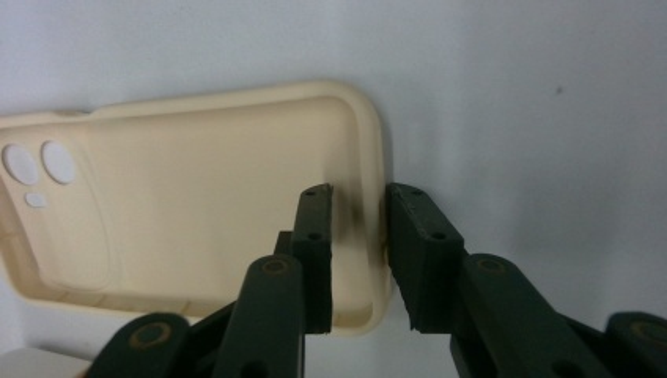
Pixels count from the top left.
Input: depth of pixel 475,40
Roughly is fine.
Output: Around 9 centimeters.
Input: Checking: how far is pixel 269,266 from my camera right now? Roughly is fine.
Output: Depth: 7 centimeters.
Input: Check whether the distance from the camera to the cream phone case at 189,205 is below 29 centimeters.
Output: Yes
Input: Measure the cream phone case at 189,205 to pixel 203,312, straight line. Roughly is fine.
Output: roughly 5 centimeters
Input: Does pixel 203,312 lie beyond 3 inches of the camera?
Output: Yes
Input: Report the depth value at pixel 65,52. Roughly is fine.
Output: Depth: 13 centimeters.
